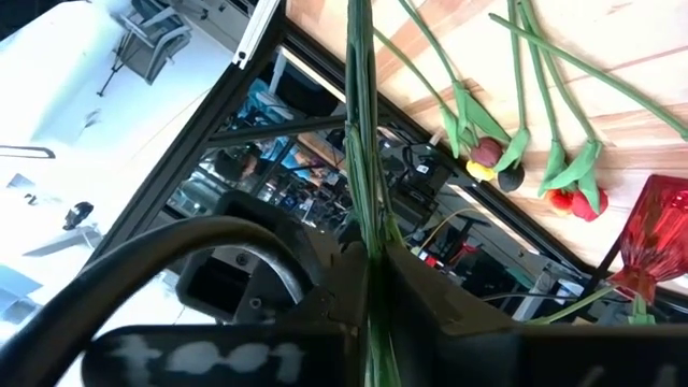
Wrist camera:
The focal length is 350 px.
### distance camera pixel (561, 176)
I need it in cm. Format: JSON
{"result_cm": 38.9}

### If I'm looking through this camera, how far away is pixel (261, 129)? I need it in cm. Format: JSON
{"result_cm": 55.7}

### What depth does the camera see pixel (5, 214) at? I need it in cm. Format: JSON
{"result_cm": 397.2}

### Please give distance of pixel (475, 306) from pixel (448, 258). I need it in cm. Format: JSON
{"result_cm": 454.7}

